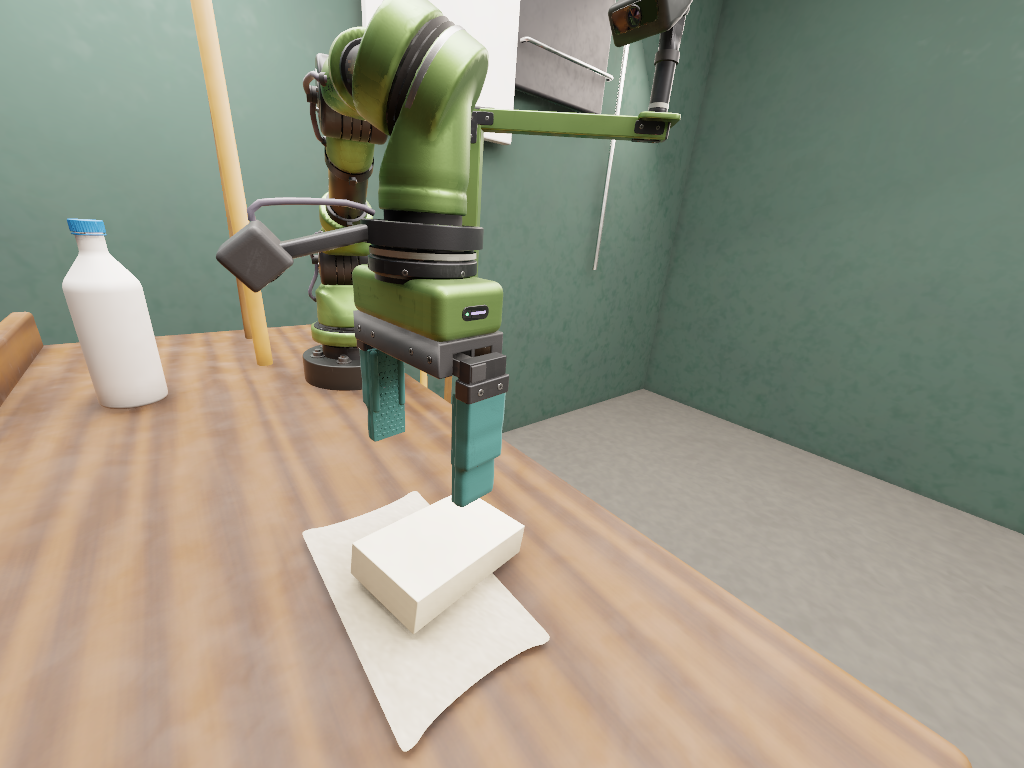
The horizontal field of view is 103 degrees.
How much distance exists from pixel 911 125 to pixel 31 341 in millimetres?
3090

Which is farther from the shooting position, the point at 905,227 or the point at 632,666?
the point at 905,227

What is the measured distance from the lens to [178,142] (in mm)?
1097

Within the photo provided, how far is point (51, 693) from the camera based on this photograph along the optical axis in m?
0.253

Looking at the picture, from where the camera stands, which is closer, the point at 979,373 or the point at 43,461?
the point at 43,461

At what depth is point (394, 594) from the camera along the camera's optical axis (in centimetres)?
29.6

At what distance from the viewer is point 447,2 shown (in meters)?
1.344

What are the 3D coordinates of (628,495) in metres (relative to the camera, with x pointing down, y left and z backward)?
(0.503, -0.525, -1.824)

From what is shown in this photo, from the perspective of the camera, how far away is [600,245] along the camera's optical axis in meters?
2.299

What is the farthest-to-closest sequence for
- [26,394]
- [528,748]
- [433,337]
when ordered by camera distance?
[26,394], [528,748], [433,337]

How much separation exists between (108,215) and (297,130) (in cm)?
55.6

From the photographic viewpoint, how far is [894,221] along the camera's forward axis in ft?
6.277

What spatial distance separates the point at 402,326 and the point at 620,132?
569mm

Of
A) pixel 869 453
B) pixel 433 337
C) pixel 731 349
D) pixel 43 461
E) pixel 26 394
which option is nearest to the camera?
pixel 433 337

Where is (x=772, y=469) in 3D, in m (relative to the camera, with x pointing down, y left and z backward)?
(0.451, -1.374, -2.135)

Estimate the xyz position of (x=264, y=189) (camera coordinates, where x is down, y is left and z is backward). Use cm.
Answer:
(-60.0, 76.3, -124.8)

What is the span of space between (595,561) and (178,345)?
3.208 ft

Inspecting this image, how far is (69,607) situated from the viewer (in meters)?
0.306

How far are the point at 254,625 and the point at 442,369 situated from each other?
25.9cm

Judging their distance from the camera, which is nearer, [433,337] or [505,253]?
[433,337]

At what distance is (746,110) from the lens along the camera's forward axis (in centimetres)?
229.4

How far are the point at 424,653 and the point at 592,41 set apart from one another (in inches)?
89.01

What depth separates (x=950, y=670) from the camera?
115.6cm
